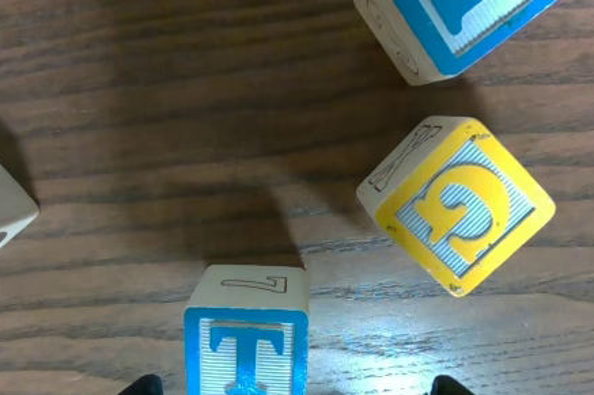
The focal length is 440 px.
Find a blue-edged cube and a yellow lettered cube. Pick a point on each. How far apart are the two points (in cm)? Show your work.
Blue-edged cube: pixel (248, 310), depth ~ 10.3 cm
Yellow lettered cube: pixel (453, 197), depth ~ 9.6 cm
Offset across the image ~ 5.2 cm
Depth offset = 10.3 - 9.6 = 0.7 cm
Straight-line distance = sqrt(offset across the image**2 + depth offset**2) = sqrt(5.2**2 + 0.7**2) = 5.2 cm
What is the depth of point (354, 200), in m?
0.127
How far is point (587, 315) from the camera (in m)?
0.136
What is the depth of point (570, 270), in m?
0.132
